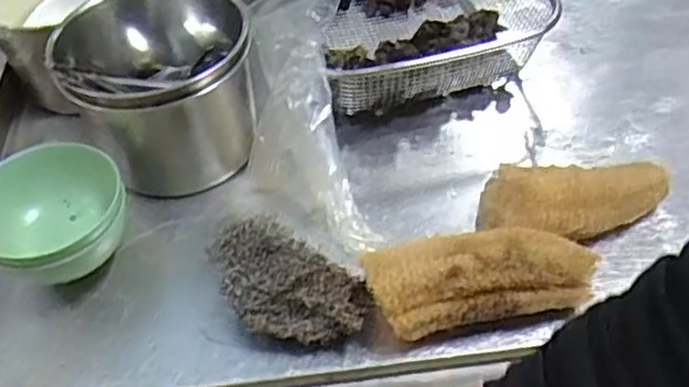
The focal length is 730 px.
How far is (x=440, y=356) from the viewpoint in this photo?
502 millimetres

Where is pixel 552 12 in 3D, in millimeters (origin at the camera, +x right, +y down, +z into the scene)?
(187, -163, 655)

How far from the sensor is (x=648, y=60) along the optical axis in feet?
2.300

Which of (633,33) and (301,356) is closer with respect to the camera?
(301,356)

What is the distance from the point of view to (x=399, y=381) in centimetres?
49.7

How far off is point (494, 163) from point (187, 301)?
0.922ft

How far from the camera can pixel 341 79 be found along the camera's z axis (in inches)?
24.15

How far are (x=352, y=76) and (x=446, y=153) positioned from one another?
0.109 meters

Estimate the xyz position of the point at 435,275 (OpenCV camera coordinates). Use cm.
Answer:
(6.0, 5.4, 48.1)

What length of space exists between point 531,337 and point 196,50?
15.03 inches

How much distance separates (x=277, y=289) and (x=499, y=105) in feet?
0.982

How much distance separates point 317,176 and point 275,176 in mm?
52

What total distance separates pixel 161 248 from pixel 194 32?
0.194 meters

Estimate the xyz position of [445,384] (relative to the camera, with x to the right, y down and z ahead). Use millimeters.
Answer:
(68, 129, 495)

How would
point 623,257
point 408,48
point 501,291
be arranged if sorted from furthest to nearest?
point 408,48
point 623,257
point 501,291

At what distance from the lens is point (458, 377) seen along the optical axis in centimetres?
49.6

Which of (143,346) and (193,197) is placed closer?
(143,346)

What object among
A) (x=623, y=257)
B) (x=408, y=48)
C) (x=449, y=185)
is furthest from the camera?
(x=408, y=48)

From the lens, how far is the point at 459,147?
2.109ft

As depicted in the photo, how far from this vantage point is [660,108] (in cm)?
65.5

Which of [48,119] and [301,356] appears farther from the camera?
[48,119]

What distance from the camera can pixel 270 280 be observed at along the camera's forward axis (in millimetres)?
499

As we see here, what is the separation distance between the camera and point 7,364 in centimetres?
52.2
